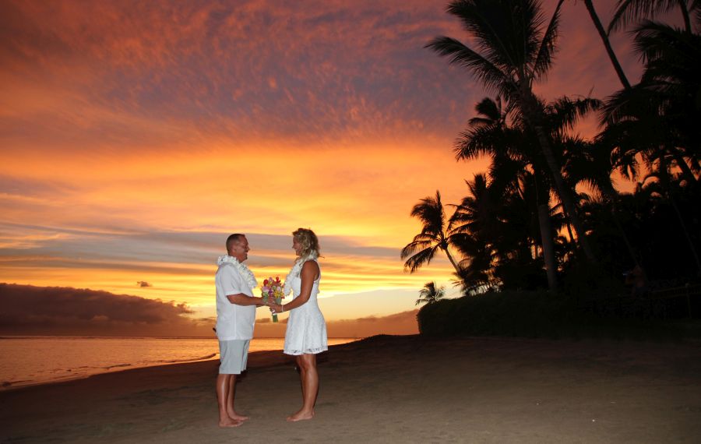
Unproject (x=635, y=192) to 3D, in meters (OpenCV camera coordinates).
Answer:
(16.31, -1.71, 32.72)

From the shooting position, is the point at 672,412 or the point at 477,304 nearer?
the point at 672,412

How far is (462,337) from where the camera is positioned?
15.5 m

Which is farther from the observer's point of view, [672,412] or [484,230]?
[484,230]

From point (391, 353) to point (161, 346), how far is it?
34222 millimetres

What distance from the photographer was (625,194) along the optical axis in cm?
3144

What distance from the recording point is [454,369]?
363 inches

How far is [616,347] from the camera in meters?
10.8

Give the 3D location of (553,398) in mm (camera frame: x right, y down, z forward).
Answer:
(2267, 1971, 6398)

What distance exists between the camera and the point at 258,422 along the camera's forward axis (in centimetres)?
588

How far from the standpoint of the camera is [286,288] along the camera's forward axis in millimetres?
5785

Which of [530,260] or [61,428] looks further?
[530,260]

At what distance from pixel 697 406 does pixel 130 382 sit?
885cm

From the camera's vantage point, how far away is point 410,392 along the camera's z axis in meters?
7.55

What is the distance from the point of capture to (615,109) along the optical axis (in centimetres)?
1733

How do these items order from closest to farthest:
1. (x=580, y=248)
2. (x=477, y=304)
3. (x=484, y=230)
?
1. (x=477, y=304)
2. (x=580, y=248)
3. (x=484, y=230)

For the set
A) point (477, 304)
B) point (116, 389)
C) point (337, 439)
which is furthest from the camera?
point (477, 304)

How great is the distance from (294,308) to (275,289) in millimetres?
308

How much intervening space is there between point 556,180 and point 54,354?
24052 millimetres

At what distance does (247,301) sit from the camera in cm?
552

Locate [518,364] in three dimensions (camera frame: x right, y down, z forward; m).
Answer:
(2.68, 2.28, 9.13)

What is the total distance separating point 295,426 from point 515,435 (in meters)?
2.06

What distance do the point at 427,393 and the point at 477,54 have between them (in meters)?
15.8
